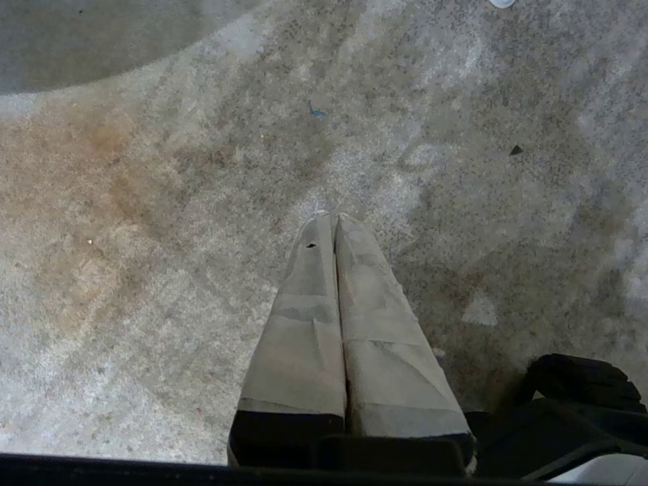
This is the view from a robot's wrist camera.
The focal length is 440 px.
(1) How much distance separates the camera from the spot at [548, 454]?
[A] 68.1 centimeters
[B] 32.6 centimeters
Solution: B
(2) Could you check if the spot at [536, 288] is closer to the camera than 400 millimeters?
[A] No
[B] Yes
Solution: A
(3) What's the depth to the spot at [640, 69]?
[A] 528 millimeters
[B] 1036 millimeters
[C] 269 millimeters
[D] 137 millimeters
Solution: A
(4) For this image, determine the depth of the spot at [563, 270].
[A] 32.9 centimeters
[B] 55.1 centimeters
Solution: B
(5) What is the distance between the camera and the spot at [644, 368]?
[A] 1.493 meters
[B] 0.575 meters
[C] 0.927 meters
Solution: B
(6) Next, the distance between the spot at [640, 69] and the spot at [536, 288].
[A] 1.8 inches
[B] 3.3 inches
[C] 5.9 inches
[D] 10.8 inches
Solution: D
